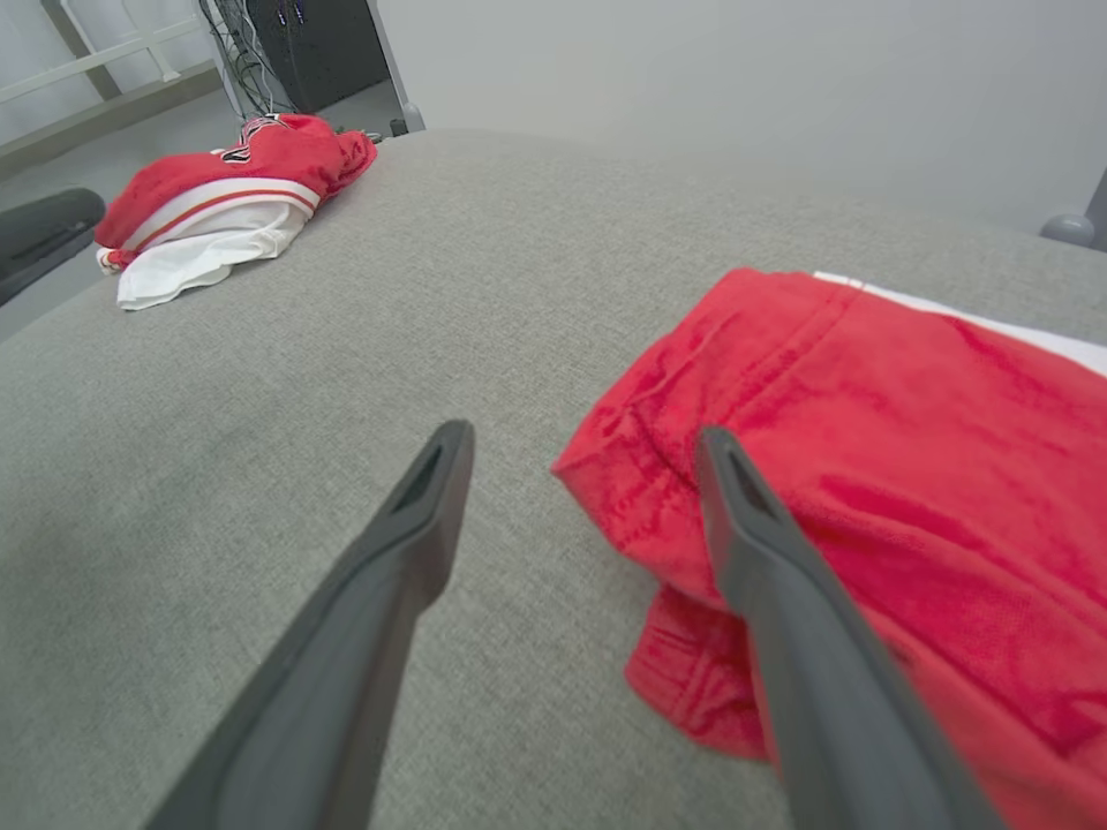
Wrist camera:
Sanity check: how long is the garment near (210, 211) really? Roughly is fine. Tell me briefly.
The maximum extent of the garment near (210, 211) is roughly 22 centimeters.

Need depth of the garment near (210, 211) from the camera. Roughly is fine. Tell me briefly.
The camera sees the garment near (210, 211) at a depth of 35 centimeters.

